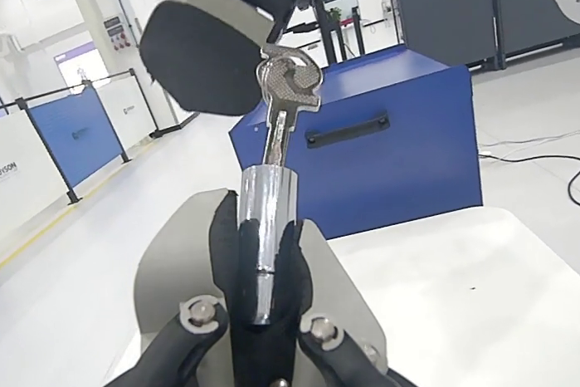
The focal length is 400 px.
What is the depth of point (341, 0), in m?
5.045
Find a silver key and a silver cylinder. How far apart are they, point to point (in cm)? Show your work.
Silver key: at (291, 80), depth ≈ 14.2 cm
Silver cylinder: at (270, 186), depth ≈ 12.6 cm
Gap across the image ≈ 4.1 cm
Depth gap = 14.2 − 12.6 = 1.6 cm
Straight-line distance = √(gap across the image² + depth gap²) = √(4.1² + 1.6²) = 4.4 cm
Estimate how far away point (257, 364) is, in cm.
10.8
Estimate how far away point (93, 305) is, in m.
2.093
